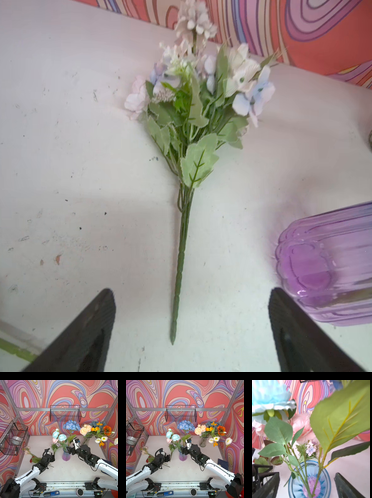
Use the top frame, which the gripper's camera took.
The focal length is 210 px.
If the gripper were to line up with the lilac-and-white sprig near (202, 96), would it shift left or right?
Answer:
right
What is the depth gap between the gripper fingertips and the lilac-and-white sprig near (202, 96), along the approach direction only?
Answer:
16.9 cm
Which vertical adjustment, up or down in the camera picture, aims the jaws straight at the lilac-and-white sprig near (202, 96)?
Answer:
up
